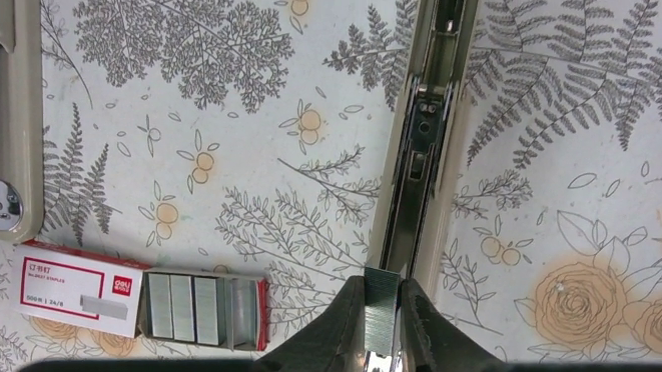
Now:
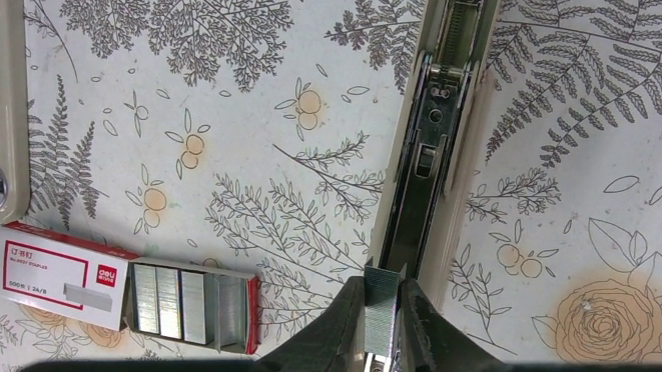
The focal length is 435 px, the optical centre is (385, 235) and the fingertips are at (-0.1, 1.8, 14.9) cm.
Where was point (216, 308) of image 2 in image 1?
[228, 310]
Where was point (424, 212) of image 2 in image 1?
[417, 213]
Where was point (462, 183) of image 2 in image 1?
[448, 186]
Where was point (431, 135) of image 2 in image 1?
[421, 144]
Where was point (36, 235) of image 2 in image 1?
[53, 251]
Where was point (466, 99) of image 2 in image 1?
[449, 113]
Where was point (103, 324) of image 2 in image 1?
[119, 332]
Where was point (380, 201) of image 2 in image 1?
[376, 204]
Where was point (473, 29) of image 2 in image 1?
[452, 54]
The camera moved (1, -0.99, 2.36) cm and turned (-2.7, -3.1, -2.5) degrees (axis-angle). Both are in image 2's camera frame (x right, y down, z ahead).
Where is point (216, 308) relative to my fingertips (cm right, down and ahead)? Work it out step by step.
Same point in image 1: (228, 310)
Lens distortion: small
Corrected for the turn = (228, 310) rotated by (2.7, 3.1, 2.5) degrees = (252, 282)
Parallax in x = 252 - 216 = 36 px
Pixels from centre = 252 - 385 = -133 px
Depth = (focal length × move right - pixels from centre × move ahead) / parallax = (435 × 1 - (-133) × 2.36) / 36 = (435 - (-313.88)) / 36 = 748.88 / 36 = 20.8 cm
Right of the camera = (x - centre x) × depth / focal length = (216 - 385) × 20.8 / 435 = -8.1 cm
Down from the camera = (y - centre y) × depth / focal length = (308 - 235) × 20.8 / 435 = 3.5 cm
From the fingertips = (right, down, depth) - fingertips = (-8.1, 3.5, 20.8) - (-0.1, 1.8, 14.9) = (-8.0, 1.7, 5.9) cm
Between the fingers? no
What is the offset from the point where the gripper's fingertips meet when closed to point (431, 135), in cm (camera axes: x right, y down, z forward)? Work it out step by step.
Same point in image 1: (421, 144)
Lens distortion: small
Corrected for the turn = (421, 144) rotated by (2.7, 3.1, 2.5) degrees = (450, 124)
Parallax in x = 450 - 431 = 19 px
Pixels from centre = 450 - 385 = 65 px
Depth = (focal length × move right - pixels from centre × move ahead) / parallax = (435 × 1 - 65 × 2.36) / 19 = (435 - 153.4) / 19 = 281.6 / 19 = 14.8 cm
Right of the camera = (x - centre x) × depth / focal length = (431 - 385) × 14.8 / 435 = 1.6 cm
Down from the camera = (y - centre y) × depth / focal length = (135 - 235) × 14.8 / 435 = -3.4 cm
From the fingertips = (right, down, depth) - fingertips = (1.6, -3.4, 14.8) - (-0.1, 1.8, 14.9) = (1.7, -5.2, -0.1) cm
Between the fingers? no
